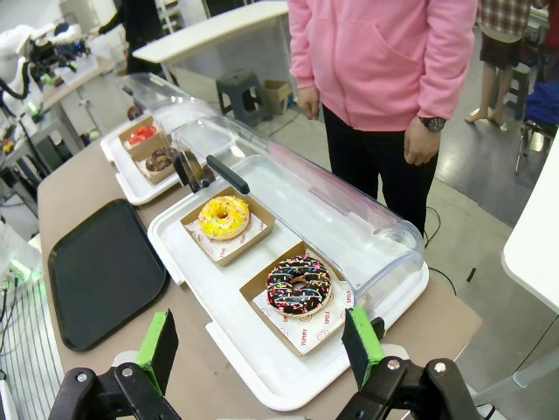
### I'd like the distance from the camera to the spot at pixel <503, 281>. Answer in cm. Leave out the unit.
123.9

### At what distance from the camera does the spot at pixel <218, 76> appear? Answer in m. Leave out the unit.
3.517

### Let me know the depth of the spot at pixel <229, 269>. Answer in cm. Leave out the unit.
52.3

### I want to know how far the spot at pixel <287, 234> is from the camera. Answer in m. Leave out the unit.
0.546

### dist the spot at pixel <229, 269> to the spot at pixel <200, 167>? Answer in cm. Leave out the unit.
22.9

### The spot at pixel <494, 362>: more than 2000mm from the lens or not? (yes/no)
No

